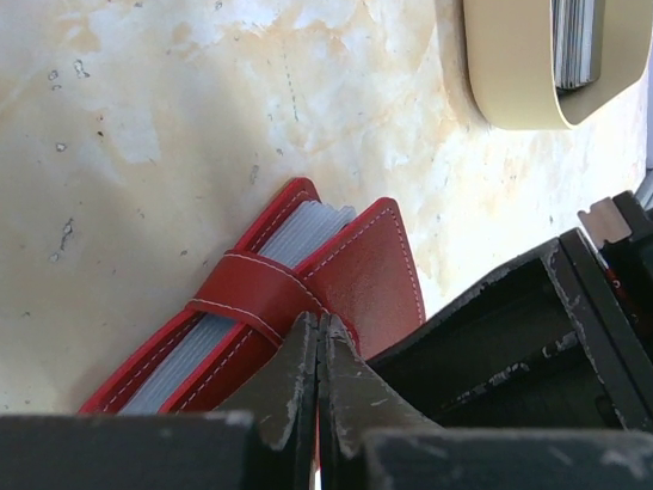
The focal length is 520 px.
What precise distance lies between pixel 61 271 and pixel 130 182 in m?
0.029

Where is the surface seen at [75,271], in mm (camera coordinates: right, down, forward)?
(-62, 7, 126)

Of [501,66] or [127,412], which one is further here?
[501,66]

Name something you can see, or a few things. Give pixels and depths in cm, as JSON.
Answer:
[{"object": "credit cards", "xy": [574, 28], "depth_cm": 29.9}, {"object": "beige tray", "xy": [505, 73], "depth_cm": 23.9}]

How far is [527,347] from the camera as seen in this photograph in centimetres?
12.6

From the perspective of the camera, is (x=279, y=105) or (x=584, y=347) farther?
(x=279, y=105)

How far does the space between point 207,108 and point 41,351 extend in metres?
0.079

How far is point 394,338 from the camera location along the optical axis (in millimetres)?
186

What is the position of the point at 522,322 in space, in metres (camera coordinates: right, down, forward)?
(0.049, 0.019, 0.129)

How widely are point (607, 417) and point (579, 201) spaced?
34.3cm

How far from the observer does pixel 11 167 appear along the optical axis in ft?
0.370

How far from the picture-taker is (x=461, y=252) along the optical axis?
277 millimetres

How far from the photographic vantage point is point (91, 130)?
4.93 inches

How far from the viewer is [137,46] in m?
0.132

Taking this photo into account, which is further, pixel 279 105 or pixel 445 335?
pixel 279 105

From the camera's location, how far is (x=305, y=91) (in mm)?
177

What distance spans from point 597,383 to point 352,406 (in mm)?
67

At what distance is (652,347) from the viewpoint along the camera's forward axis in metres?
0.098
